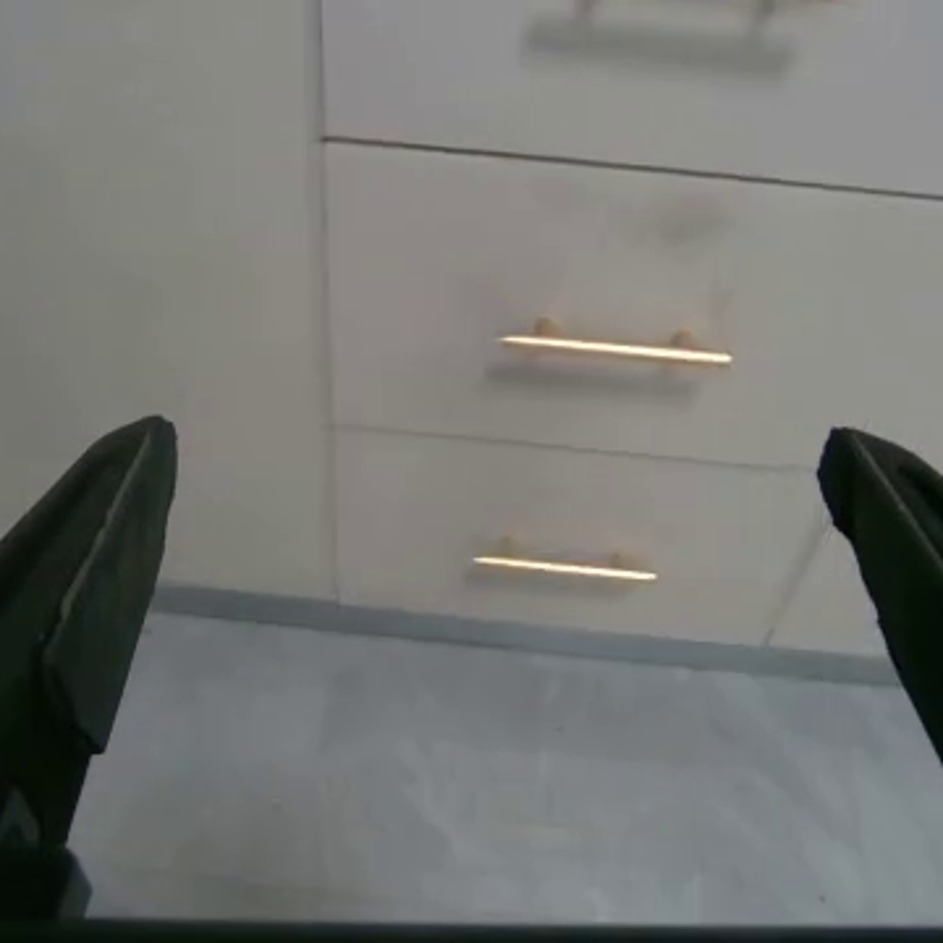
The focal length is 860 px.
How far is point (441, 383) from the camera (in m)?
0.633
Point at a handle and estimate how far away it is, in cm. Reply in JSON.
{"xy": [682, 352], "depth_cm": 59.3}
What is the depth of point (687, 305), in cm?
57.4
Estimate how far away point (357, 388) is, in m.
0.644
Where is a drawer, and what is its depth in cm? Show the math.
Location: (698, 525)
Edge pixels: (339, 515), (795, 562)
Apparent span = sqrt((795 - 339)**2 + (562 - 515)**2) = 458 px
Physical span ~ 39.6 cm
Distance from the camera = focal length * physical span / apparent span = 860 * 39.6 / 458 = 74.4 cm
